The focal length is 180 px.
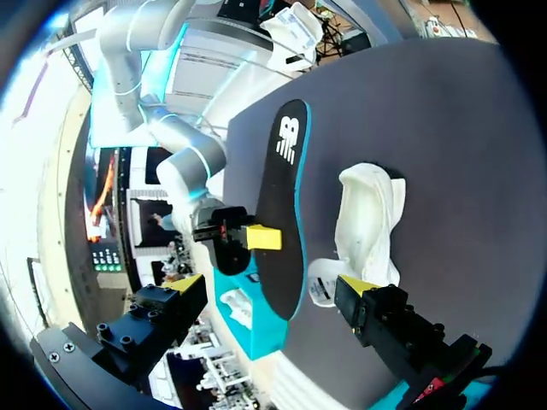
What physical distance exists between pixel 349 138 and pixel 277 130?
0.720 ft

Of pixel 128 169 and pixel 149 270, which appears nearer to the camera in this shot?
pixel 128 169

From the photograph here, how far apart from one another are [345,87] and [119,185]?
6661 millimetres

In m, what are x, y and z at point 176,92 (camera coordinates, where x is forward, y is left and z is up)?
(3.246, 2.298, 2.817)

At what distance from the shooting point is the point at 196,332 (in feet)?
13.811

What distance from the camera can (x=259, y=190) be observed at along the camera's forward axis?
2.142ft

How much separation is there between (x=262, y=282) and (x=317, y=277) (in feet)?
0.244

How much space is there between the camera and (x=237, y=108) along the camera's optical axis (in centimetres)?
275.4

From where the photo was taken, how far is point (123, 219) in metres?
4.667

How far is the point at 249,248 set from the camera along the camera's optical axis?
20.5 cm

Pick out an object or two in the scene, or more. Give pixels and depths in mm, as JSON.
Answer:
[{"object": "shoe", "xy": [367, 226], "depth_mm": 276}, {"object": "insole", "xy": [286, 196], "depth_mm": 180}]

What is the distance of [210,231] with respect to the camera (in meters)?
0.238

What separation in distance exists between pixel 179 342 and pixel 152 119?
55.8 centimetres

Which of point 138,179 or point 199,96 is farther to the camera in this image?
point 138,179

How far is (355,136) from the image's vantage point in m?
0.324

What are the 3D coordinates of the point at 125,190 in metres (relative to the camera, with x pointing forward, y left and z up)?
(4.565, 4.900, 0.617)

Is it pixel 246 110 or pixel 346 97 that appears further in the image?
pixel 246 110

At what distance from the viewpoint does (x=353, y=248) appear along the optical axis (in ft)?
0.957
